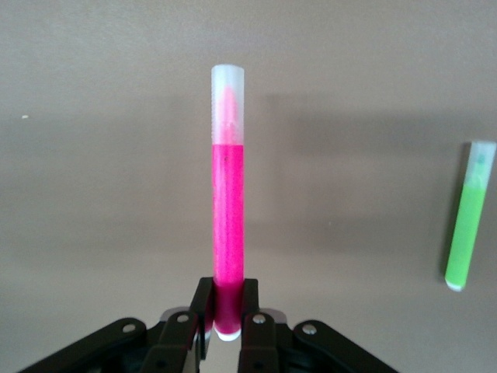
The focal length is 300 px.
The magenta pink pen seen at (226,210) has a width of 1.5 cm.
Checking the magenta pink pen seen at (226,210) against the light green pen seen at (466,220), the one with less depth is the magenta pink pen.
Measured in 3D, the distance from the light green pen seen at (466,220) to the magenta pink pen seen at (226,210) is 21.8 cm.
